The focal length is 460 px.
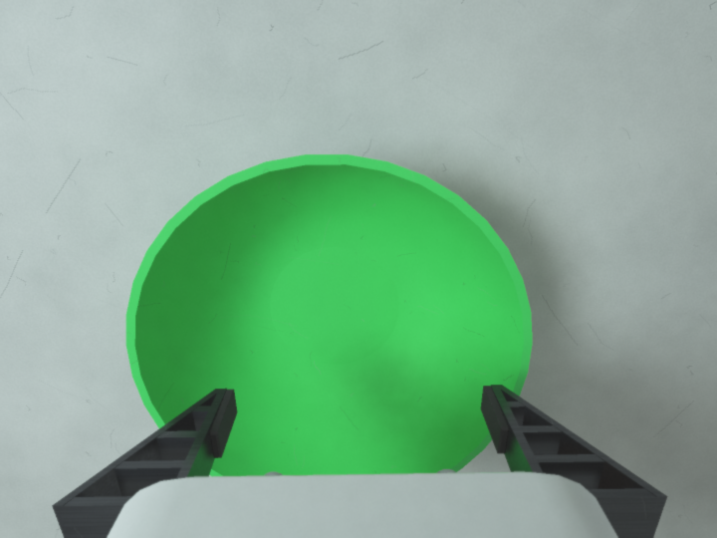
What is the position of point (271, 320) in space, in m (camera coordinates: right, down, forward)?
(-0.038, 0.022, 0.199)

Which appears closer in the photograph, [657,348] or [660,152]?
[660,152]

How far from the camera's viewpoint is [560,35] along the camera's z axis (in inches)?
6.54

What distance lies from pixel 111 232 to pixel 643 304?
0.23 m

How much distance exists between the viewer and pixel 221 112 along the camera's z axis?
0.568ft

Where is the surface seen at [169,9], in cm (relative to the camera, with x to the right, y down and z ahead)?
(-6.6, -9.1, 16.1)

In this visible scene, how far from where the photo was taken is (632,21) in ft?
0.54

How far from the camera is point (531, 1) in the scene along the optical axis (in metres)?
0.16

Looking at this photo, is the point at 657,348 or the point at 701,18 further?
the point at 657,348

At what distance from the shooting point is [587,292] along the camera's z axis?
0.20 metres

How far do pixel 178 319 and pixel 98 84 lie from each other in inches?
3.60

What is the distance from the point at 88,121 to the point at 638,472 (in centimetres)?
30.3

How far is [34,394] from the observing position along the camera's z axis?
215mm

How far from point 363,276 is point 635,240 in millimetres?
116

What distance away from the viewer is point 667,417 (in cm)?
22.7

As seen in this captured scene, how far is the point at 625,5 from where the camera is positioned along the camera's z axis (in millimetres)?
163
